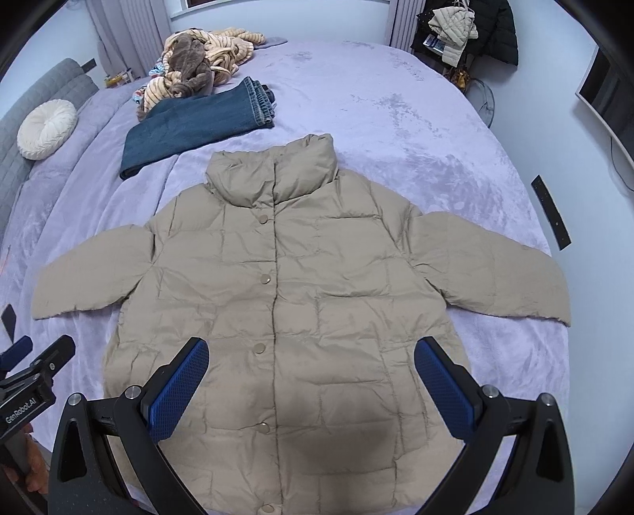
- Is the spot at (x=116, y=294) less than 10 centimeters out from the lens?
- No
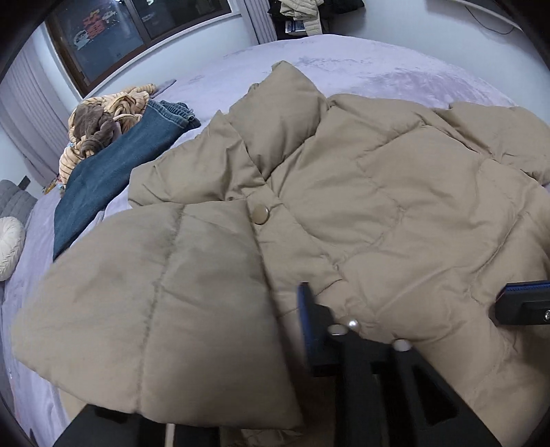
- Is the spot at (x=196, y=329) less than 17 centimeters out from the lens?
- Yes
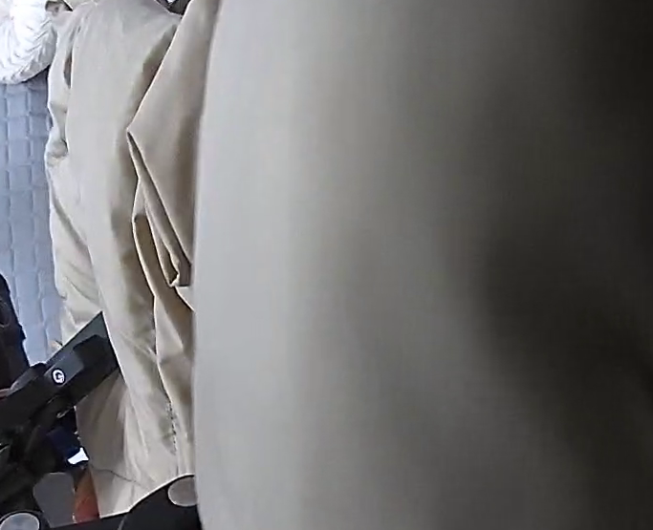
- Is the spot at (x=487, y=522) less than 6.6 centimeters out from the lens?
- Yes
